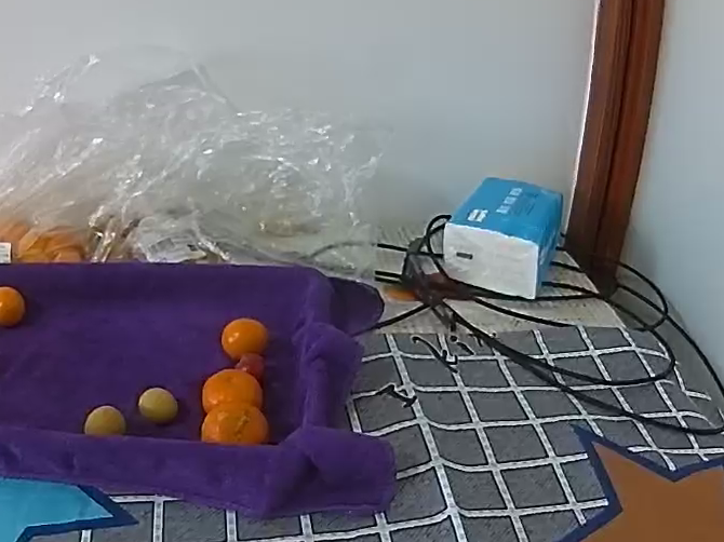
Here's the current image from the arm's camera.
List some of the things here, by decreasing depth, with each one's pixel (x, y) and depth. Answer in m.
orange tangerine: [241, 336]; 0.478 m
orange tangerine: [229, 385]; 0.426 m
orange tangerine: [236, 423]; 0.392 m

